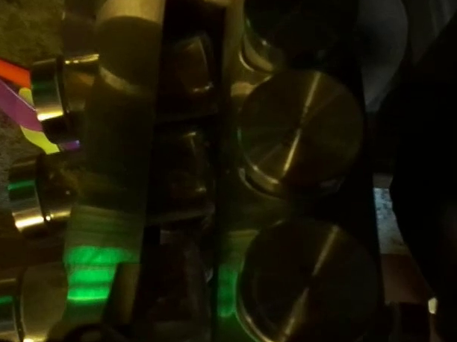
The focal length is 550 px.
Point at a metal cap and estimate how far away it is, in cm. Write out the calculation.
Location: (301, 111)
Opposite edges: (238, 135), (362, 129)
Apparent size = sqrt((362 - 238)^2 + (135 - 129)^2) = 124 px
Actual size: about 4.4 cm
Distance = focal length * actual size / apparent size = 550 * 4.4 / 124 = 19.5 cm
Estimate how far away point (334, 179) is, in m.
0.19
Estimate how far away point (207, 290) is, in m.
0.23
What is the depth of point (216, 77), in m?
0.27
